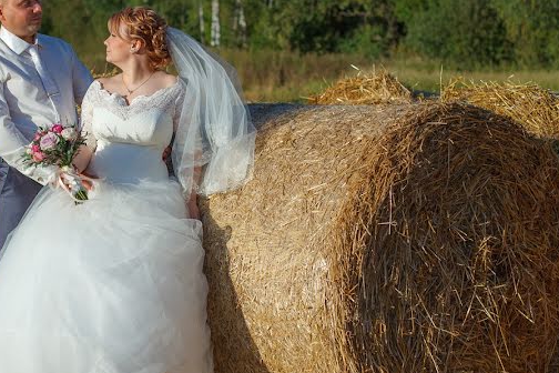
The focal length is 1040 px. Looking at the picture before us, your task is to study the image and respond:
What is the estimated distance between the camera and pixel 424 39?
3148 centimetres

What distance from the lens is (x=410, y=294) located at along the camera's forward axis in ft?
15.3

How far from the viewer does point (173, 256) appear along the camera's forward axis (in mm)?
4860

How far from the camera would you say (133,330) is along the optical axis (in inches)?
185

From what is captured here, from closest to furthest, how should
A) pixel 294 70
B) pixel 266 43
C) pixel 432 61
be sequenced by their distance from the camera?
pixel 294 70
pixel 432 61
pixel 266 43

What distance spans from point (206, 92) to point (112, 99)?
0.48 m

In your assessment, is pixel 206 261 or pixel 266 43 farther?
pixel 266 43

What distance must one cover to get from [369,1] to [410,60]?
628cm

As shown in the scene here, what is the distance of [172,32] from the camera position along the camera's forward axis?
5.35 m

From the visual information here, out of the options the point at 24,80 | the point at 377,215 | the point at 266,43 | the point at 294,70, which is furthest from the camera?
the point at 266,43

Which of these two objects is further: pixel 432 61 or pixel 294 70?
pixel 432 61

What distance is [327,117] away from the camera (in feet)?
16.6

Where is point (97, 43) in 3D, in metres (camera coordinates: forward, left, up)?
(44.21, 7.81, 6.11)

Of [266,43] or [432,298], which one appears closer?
[432,298]

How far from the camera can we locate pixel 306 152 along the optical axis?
16.0ft

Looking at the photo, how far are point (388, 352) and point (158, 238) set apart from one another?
1.18 meters

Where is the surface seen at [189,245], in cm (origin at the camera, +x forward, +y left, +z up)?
(491, 43, -28)

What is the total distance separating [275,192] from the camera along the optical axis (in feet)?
15.8

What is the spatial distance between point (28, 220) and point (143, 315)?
2.76ft

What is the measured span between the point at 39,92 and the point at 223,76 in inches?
41.0

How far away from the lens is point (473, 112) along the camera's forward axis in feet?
16.2

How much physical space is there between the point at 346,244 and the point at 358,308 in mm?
281

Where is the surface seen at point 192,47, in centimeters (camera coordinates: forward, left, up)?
(531, 45, 71)
